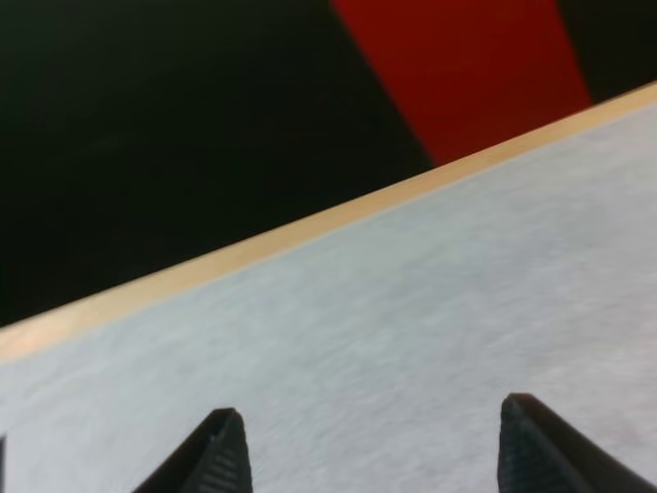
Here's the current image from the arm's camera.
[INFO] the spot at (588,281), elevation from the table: 0 mm
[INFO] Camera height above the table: 432 mm
